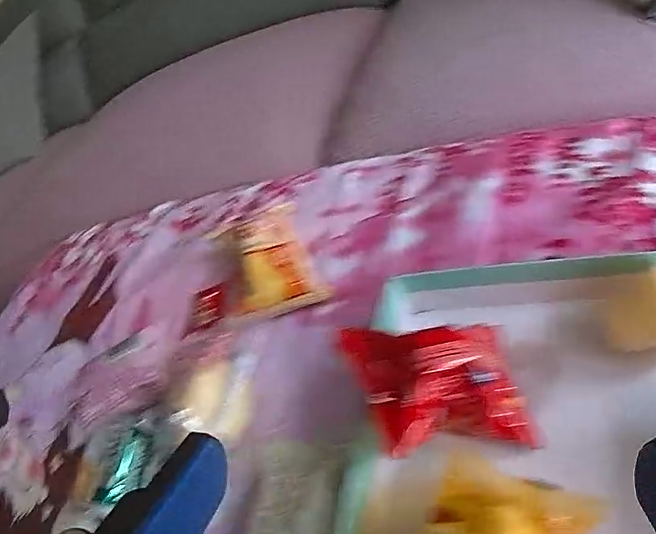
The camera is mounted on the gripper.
| the surface at column 335, row 323 distance from viewpoint | 0.294 m |
| the surface at column 202, row 219 to the surface at column 588, row 523 straight line | 0.386 m |
| foreground pick, the surface at column 202, row 219 vs the surface at column 478, row 192 | The surface at column 478, row 192 |
| the surface at column 588, row 522 distance from lens | 0.136 m |
| spatial distance the surface at column 458, row 33 to the surface at column 478, row 192 | 0.308 m |
| camera-to-surface at column 588, row 523 distance | 0.136 m |
| depth reading for the surface at column 455, row 260 | 0.285 m |
| sensor-to-surface at column 458, row 33 distance | 0.519 m |
